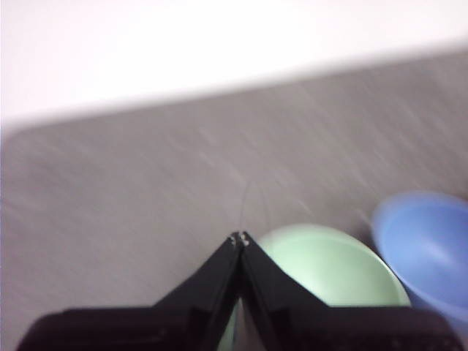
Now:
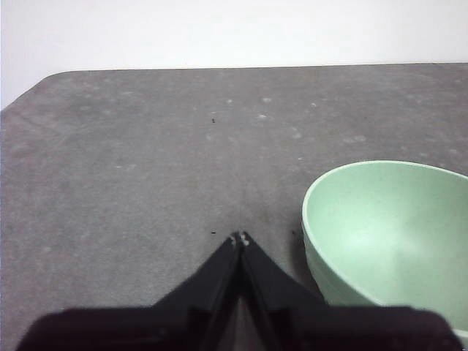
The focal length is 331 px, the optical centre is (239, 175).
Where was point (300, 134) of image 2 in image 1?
[240, 178]
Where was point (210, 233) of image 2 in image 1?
hidden
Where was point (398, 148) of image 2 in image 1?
[317, 182]
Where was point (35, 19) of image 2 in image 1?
out of view
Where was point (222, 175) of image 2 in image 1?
[181, 234]
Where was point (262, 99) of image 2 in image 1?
[206, 139]
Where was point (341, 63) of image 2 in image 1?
[271, 83]
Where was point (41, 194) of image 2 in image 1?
[34, 282]
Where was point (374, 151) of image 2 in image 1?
[299, 188]
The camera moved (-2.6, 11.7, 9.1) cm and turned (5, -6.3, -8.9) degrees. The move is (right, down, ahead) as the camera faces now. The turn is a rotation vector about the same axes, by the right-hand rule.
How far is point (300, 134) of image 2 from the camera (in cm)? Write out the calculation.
Match in image 1: (240, 178)
Lens distortion: small
With the camera's turn undone = (240, 178) rotated by (-5, 6.3, 8.9) degrees = (274, 210)
Parallax in y = 210 − 134 = 76 px
Pixels from centre = 210 − 175 = 35 px
Depth = (focal length × move down − pixels from centre × move ahead) ÷ parallax = (331 × 11.7 − 35 × 9.1) ÷ 76 = (3872.7 − 318.5) ÷ 76 = 3554.2 ÷ 76 = 46.8 cm
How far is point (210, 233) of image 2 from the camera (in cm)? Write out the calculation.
Match in image 1: hidden, so can't triangulate
Estimated depth ≈ 30.6 cm
